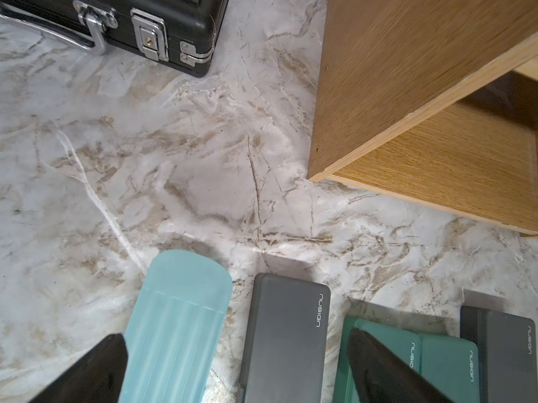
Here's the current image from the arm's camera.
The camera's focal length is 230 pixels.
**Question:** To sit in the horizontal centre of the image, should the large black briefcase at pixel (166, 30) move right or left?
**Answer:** Right

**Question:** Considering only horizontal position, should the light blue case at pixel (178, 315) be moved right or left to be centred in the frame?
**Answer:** Right

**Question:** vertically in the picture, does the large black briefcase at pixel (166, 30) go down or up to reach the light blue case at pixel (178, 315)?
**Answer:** Down

